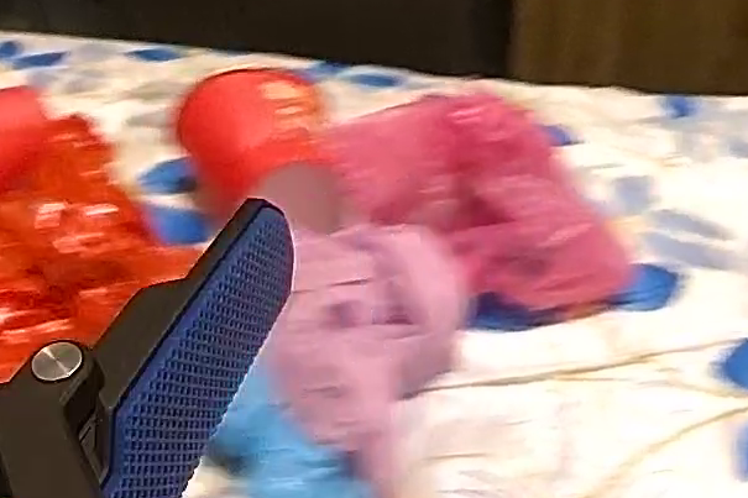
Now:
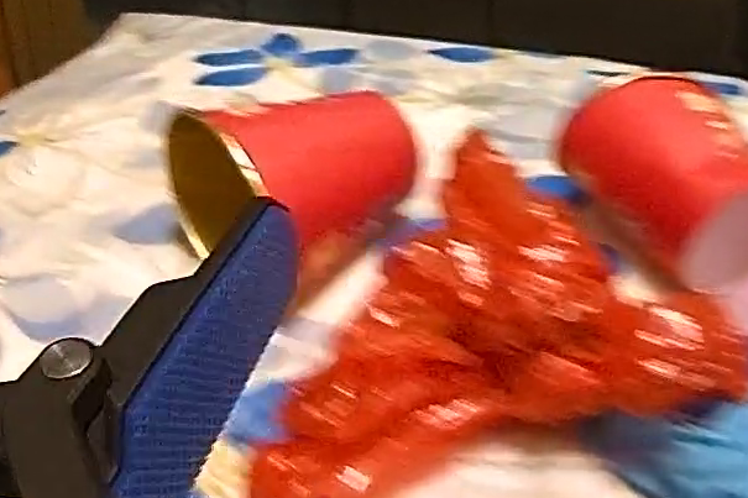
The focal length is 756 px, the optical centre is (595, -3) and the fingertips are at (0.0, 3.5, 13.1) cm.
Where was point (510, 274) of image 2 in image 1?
[67, 224]
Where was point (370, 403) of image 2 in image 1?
out of view
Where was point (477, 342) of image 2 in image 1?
[45, 278]
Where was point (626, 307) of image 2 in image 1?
[153, 254]
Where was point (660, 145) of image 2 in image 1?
[234, 126]
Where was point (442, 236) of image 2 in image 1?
[27, 196]
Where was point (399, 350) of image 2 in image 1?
out of view
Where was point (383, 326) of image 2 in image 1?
out of view
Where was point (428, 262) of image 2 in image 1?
[12, 216]
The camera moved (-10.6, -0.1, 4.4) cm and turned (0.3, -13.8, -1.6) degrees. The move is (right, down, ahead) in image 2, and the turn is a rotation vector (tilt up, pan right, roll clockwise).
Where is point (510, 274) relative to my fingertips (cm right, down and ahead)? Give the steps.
In image 1: (67, 224)
Lens distortion: too large to triangulate
Depth ≈ 19.5 cm
Right of the camera ≈ -2.3 cm
Down from the camera ≈ 7.5 cm
Offset = (right, down, depth) - fingertips = (-2.3, 7.5, 19.5) - (0.0, 3.5, 13.1) = (-2.3, 4.0, 6.4) cm
Between the fingers? no
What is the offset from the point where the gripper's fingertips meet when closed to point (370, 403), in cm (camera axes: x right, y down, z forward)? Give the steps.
In image 1: out of view, so can't triangulate
Depth ≈ 17.1 cm
Right of the camera ≈ -5.9 cm
Down from the camera ≈ 10.7 cm
Offset = (right, down, depth) - fingertips = (-5.9, 10.7, 17.1) - (0.0, 3.5, 13.1) = (-5.9, 7.2, 4.0) cm
Between the fingers? no
